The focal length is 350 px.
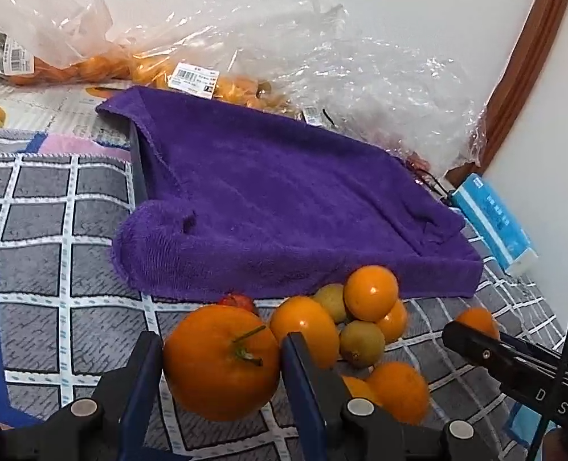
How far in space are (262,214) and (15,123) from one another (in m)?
0.223

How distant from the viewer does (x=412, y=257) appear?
24.9 cm

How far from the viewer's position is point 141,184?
0.210 metres

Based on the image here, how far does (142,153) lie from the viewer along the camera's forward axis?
0.751 ft

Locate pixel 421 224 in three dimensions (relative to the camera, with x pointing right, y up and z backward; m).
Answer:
(0.162, 0.009, -0.389)

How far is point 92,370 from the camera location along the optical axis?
0.120 m

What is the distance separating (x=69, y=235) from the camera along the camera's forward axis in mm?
164

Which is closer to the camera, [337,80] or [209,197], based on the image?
[209,197]

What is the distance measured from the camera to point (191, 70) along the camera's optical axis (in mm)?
383

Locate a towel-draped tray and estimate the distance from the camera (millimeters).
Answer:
[284, 198], 295 millimeters

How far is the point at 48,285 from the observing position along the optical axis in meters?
0.136

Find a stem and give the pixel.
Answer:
[244,352]

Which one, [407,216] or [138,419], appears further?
[407,216]

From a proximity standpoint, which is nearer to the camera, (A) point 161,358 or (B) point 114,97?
(A) point 161,358

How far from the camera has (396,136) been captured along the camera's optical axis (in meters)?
0.476

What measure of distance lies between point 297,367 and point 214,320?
0.034 m

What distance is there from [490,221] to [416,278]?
0.297m

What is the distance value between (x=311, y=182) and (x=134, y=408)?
295 millimetres

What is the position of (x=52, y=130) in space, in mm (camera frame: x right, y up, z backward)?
(-187, 88, -235)
